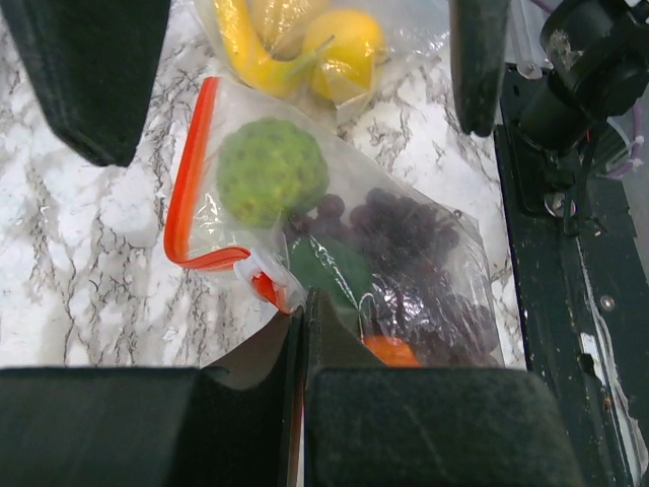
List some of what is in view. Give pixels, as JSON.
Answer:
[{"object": "bag zip", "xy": [186, 171]}]

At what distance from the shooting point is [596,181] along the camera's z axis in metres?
0.40

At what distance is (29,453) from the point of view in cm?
2.9

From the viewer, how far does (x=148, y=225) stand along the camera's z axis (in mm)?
324

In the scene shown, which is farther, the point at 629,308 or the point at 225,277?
the point at 629,308

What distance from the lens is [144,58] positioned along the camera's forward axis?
8.3cm

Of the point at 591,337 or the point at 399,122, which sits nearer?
the point at 591,337

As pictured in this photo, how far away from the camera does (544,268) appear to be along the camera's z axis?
0.35 metres

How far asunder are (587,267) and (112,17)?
39.3 centimetres

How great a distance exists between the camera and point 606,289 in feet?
1.13

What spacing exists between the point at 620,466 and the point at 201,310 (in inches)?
12.84

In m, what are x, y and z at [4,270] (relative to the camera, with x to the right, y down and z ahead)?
(-0.243, 0.016, 0.295)

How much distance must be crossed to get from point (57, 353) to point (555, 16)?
0.46 meters

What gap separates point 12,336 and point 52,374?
317 mm

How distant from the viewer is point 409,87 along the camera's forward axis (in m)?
0.43

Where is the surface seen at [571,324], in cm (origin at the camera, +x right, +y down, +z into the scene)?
(20.3, 6.3, 32.9)

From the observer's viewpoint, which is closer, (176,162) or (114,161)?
(114,161)

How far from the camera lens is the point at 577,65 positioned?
0.30 m
